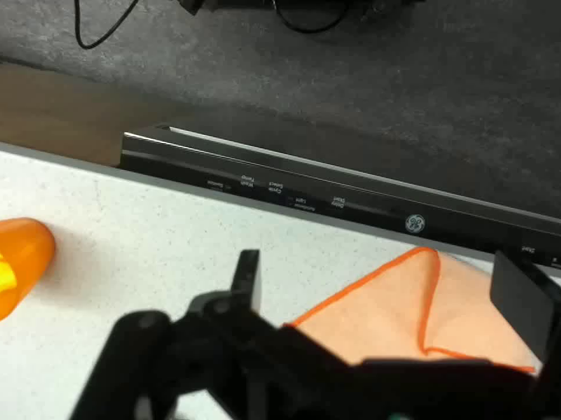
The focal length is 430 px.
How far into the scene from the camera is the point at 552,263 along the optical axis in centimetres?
45.3

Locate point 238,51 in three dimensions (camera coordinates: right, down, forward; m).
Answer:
(-0.115, -0.442, 1.195)

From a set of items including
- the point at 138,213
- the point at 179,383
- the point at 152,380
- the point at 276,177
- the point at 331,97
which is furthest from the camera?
the point at 331,97

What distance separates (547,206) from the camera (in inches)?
50.12

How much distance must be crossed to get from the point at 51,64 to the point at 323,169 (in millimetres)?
1064

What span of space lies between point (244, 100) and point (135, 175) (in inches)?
34.27

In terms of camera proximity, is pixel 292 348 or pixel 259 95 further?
pixel 259 95

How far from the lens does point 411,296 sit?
408mm

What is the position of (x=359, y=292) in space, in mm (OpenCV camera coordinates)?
(76, 80, 410)

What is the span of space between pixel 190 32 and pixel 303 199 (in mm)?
914

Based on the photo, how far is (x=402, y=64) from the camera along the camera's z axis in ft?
3.861

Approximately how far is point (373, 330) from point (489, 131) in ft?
3.298

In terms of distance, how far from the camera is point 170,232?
1.334 ft

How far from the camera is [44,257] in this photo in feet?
1.278

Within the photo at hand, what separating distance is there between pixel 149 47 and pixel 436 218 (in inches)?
40.56

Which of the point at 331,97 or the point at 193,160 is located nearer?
the point at 193,160

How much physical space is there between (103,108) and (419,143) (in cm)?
84.8

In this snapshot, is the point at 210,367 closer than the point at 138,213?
Yes

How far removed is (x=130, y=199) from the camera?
0.399 metres

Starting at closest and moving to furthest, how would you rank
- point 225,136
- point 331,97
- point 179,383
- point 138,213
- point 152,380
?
point 152,380, point 179,383, point 138,213, point 225,136, point 331,97

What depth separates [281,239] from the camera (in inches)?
15.82

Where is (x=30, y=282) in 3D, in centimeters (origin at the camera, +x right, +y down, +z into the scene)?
(-20.8, 6.1, 36.2)

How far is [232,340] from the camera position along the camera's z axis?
10.2cm
